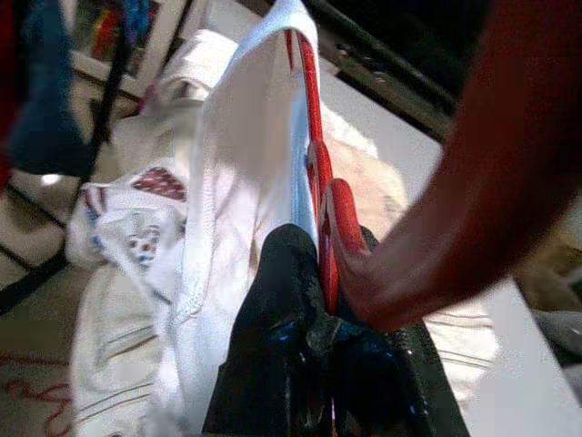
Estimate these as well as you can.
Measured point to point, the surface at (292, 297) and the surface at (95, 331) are 0.27 m apart.
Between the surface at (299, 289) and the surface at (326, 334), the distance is 0.01 m.
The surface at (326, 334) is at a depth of 0.06 m.
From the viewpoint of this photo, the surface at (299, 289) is 0.07 m away.
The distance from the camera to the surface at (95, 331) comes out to 0.28 m.
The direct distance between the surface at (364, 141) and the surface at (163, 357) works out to 0.54 m.
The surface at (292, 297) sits 0.06 m from the camera.
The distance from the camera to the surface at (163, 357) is 0.25 m.
